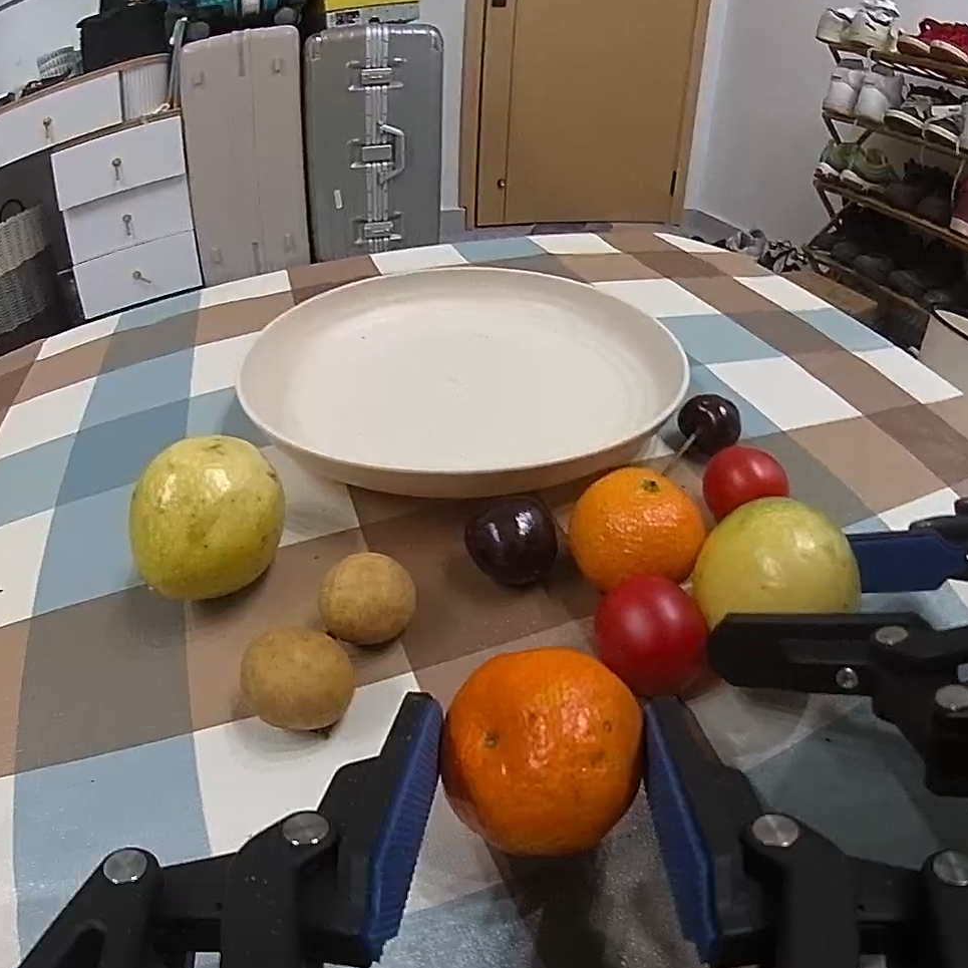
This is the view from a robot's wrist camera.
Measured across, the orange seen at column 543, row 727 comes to 3.7 cm.
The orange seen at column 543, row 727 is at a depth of 10.5 cm.
